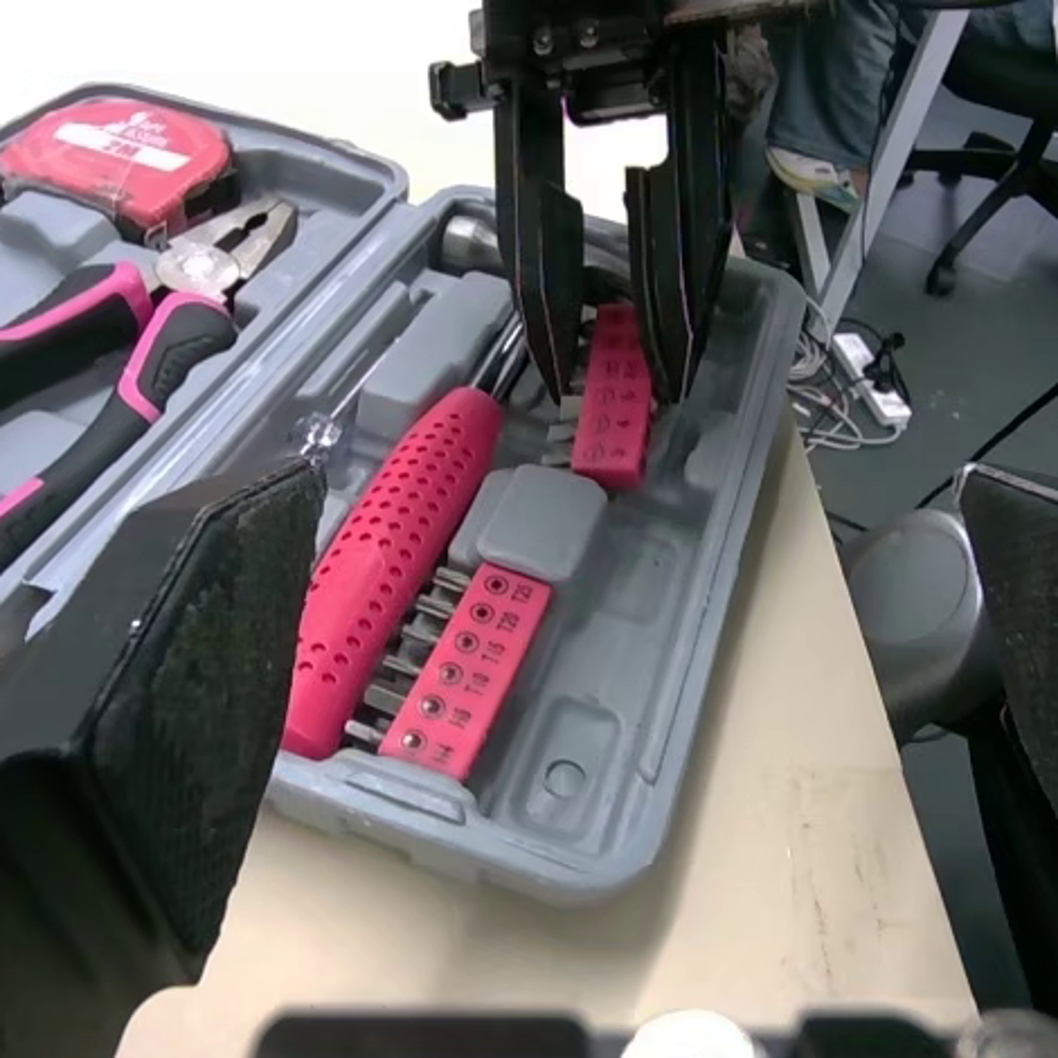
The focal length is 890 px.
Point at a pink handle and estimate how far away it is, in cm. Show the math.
Pixel: (390, 541)
Edges: (332, 543), (418, 589)
Apparent size = √((418 − 332)² + (589 − 543)²) = 98 px
Physical size ≈ 2.1 cm
Distance from the camera = focal length × physical size ÷ apparent size = 890 × 2.1 ÷ 98 = 19.1 cm
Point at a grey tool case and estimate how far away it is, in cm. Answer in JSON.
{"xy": [361, 309], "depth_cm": 24.7}
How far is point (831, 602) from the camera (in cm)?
22.7
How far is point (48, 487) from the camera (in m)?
0.190
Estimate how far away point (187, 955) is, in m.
0.067
